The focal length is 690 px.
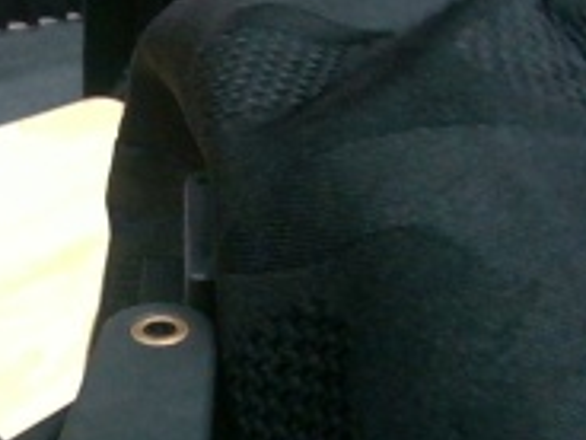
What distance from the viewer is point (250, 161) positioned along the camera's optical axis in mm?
80

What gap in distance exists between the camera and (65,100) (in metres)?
2.027

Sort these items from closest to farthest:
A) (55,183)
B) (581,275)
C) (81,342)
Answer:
(581,275)
(81,342)
(55,183)

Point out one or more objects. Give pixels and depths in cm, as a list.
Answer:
- knitted fabric (495, 231): 6.8 cm

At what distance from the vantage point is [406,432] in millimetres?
65

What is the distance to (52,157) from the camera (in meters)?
0.566

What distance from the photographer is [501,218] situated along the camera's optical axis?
0.068 m

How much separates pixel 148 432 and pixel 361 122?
0.126 ft

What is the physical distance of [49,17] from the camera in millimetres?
2466

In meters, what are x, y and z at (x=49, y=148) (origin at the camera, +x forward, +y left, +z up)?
(0.578, 0.213, 0.063)

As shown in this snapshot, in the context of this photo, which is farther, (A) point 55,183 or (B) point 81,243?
(A) point 55,183

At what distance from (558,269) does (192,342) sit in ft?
0.125

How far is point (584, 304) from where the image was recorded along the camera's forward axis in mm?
66

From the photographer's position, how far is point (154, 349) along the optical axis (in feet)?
0.251

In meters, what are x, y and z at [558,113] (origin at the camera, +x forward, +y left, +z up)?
(0.074, -0.026, 0.011)

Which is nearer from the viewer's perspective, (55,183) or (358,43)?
(358,43)

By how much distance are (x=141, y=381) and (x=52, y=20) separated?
8.826ft

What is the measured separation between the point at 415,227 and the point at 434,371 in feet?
0.044
